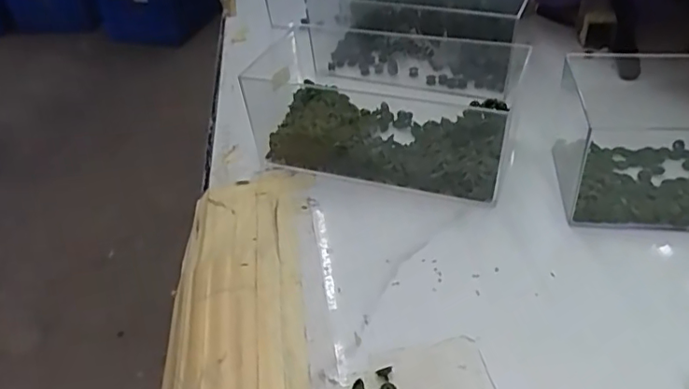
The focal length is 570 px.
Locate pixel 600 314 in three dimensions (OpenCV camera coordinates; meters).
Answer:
(0.131, 0.061, 0.291)

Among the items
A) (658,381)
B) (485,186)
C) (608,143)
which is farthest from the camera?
(608,143)

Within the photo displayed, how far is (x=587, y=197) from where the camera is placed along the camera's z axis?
13.33 inches

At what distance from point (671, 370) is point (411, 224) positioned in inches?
6.10

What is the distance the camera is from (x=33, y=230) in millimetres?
1467

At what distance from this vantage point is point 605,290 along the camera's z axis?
304 millimetres

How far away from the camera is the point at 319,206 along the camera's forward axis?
1.238 feet

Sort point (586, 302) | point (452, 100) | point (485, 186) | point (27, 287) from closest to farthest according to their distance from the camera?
point (586, 302) → point (485, 186) → point (452, 100) → point (27, 287)

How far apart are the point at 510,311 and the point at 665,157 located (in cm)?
17.8

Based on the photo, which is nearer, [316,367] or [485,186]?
[316,367]

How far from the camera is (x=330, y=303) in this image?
0.312 meters

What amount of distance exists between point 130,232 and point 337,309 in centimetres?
122.1

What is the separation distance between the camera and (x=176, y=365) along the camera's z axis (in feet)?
0.947

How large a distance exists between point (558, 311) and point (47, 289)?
4.611 ft

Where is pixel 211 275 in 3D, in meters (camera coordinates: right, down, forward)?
(-0.077, 0.047, 0.329)

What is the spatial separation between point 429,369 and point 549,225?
4.99 inches

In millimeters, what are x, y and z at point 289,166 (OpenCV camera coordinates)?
(-39, -20, 405)

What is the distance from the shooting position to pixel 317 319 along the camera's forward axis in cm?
30.5

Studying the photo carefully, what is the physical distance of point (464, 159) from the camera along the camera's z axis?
36.4cm

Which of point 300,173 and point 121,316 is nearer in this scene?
point 300,173

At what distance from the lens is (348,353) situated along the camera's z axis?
28.8cm

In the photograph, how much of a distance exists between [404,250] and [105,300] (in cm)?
126.9

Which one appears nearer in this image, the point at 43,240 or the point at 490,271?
the point at 490,271
